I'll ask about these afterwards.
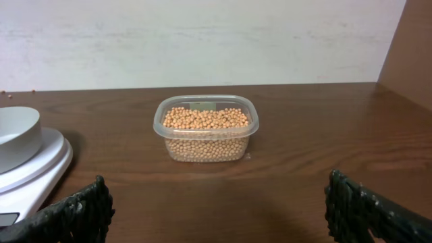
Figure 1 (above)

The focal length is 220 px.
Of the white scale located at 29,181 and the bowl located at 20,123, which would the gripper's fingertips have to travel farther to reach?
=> bowl
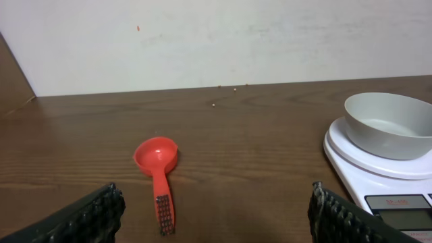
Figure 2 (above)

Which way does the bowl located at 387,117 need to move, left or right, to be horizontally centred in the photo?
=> left
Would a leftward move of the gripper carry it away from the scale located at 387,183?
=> yes
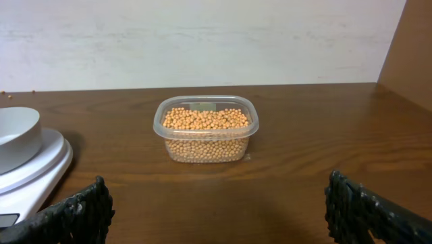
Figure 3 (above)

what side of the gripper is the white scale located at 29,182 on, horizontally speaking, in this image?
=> left
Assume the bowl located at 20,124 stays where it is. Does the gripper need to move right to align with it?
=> no
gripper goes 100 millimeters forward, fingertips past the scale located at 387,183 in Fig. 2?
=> no
